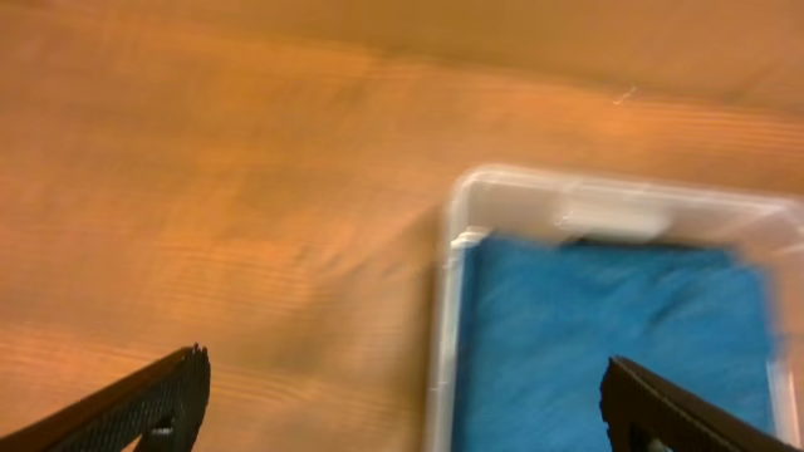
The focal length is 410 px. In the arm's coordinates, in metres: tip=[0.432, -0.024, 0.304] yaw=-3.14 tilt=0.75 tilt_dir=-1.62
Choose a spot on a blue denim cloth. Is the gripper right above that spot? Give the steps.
Blue denim cloth: pixel (570, 305)
Going straight down, the gripper lands at: (383, 356)
Error right in the picture ≈ 0.131 m
Error up in the picture ≈ 0.038 m
Picture right, in the arm's axes = (cos(yaw), sin(yaw)) = (cos(-3.14), sin(-3.14)) = (-1.000, -0.002)
Picture up, in the arm's axes = (-sin(yaw), cos(yaw)) = (0.002, -1.000)
Move = error right × picture right + error up × picture up = 0.131 × (-1.000, -0.002) + 0.038 × (0.002, -1.000) = (-0.131, -0.038) m
Goal = tip + move = (0.432, -0.024) + (-0.131, -0.038) = (0.301, -0.062) m
Distance to move = √((-0.131)² + (-0.038)²) = 0.136 m
Lined up (within 0.02 m)? 0.136 ≥ 0.02, so no
